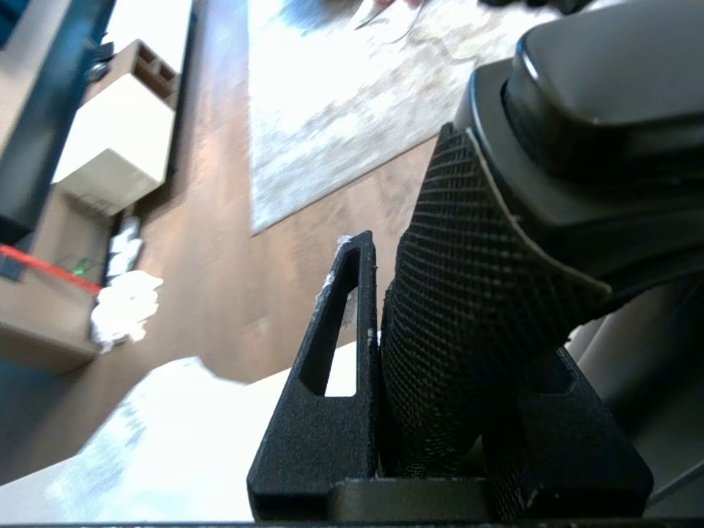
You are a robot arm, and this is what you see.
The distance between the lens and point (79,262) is 232.3 centimeters.
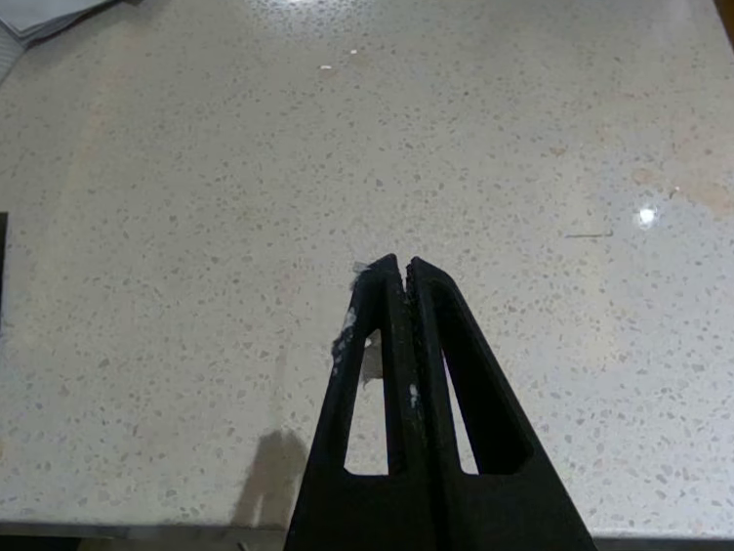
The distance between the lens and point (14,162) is 35.6 centimeters.
